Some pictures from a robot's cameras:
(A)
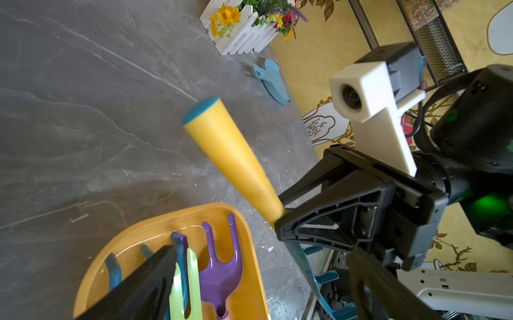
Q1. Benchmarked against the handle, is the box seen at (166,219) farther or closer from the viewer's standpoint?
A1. farther

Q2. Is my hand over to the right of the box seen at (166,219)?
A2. yes

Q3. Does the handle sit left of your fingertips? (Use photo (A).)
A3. yes

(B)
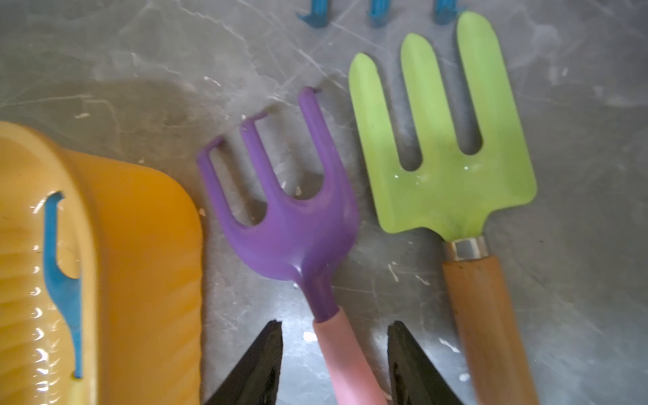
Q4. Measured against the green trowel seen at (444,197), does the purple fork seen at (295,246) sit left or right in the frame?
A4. left

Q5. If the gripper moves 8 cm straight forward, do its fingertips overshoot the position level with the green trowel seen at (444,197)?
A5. yes

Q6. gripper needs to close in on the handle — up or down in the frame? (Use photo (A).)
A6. up

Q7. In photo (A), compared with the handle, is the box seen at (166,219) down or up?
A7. down

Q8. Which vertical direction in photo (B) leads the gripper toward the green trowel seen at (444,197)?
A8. up

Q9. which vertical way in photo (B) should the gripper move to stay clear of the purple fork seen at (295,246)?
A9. down

